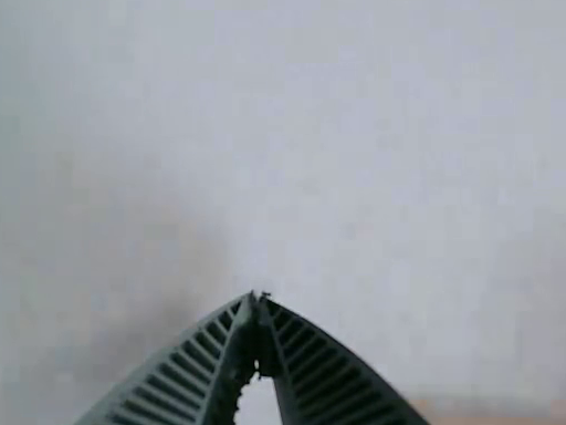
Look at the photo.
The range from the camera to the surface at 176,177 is 5.6 in.
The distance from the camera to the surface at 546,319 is 6.0 in.
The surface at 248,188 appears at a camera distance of 5.7 in.
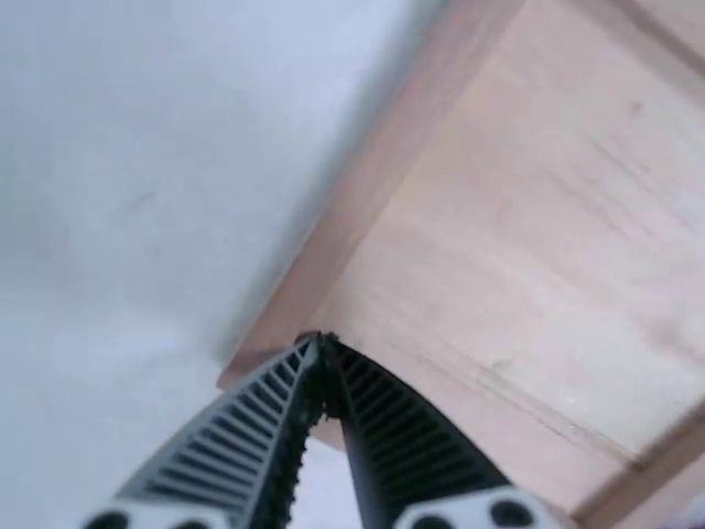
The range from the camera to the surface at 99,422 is 4.9 in.
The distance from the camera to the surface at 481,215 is 4.1 in.
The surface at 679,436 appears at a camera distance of 5.0 in.
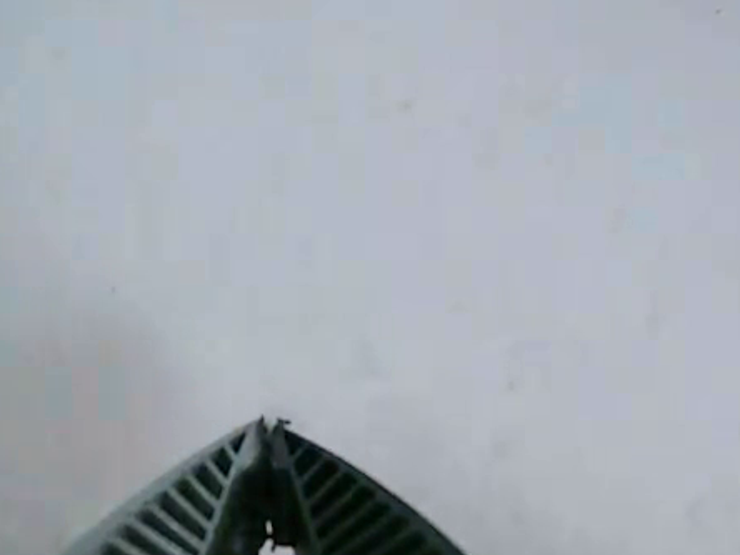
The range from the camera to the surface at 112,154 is 7.8 in.
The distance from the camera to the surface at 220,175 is 7.9 in.
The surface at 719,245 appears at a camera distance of 8.5 in.
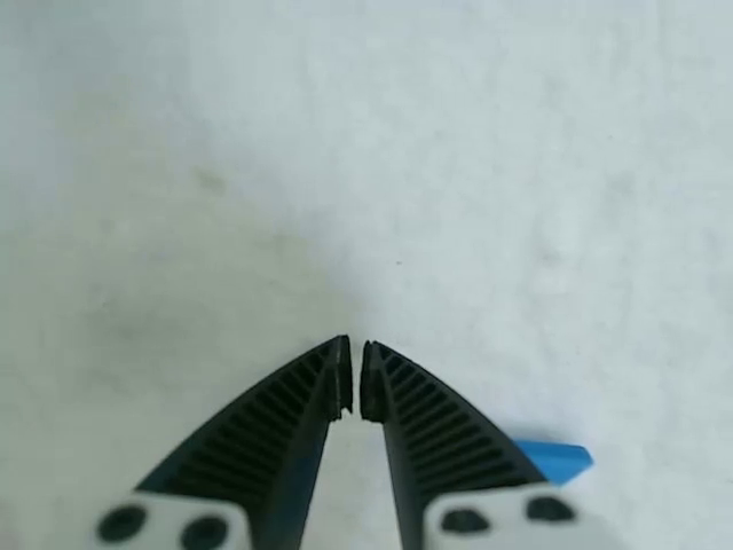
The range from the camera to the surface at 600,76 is 4.4 in.
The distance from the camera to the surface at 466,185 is 4.7 in.
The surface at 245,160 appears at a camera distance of 4.7 in.
